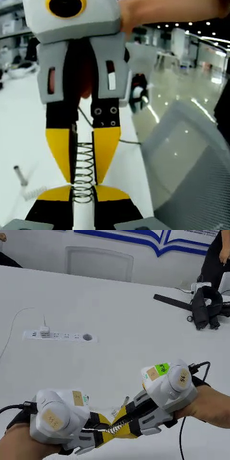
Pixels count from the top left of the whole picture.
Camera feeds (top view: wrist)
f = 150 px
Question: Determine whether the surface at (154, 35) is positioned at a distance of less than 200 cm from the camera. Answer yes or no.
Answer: no

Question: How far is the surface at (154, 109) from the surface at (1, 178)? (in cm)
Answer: Around 258.7 cm.

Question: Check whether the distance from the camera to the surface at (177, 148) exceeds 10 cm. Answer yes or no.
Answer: yes

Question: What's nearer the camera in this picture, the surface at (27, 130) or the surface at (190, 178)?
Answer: The surface at (190, 178) is closer.

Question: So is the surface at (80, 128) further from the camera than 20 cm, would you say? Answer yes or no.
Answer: yes

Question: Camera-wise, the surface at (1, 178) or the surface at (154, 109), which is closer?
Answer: The surface at (1, 178) is the nearer one.

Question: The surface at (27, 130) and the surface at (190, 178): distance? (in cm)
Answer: Estimated: 46.7 cm.

